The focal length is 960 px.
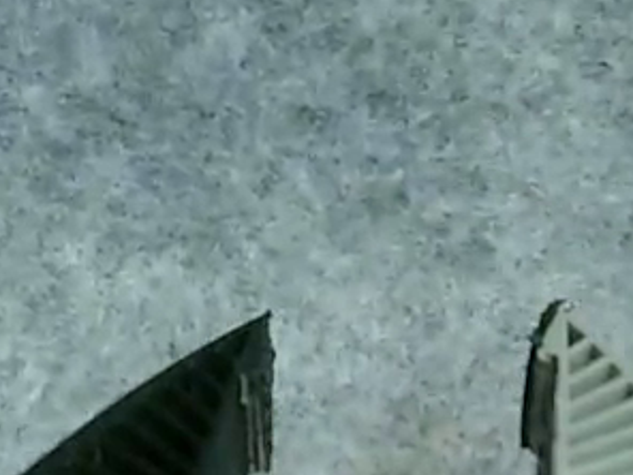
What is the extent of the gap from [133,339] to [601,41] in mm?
79

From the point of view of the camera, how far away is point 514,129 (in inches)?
5.38

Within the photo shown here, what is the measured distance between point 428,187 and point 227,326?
3.6 centimetres

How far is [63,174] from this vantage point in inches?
5.36

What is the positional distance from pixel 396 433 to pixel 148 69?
0.065 metres

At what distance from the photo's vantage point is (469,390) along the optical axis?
145mm

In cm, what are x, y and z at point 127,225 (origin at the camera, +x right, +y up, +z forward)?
(-2.7, 0.2, 13.8)

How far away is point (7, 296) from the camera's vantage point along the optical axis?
0.140 metres

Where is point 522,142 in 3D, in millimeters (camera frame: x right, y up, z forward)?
(29, 14, 137)

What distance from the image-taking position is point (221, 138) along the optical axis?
13.6 centimetres

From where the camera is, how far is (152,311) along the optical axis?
0.141 metres

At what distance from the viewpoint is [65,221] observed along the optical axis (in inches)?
5.42

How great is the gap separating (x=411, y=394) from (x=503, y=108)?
0.145 feet

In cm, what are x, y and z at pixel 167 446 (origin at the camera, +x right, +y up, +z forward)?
(-1.7, -2.3, 10.8)

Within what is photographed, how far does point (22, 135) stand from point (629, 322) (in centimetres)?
9.2

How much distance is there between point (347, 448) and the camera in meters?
0.146

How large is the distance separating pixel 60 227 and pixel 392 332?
0.050m

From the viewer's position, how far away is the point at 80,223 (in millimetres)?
138
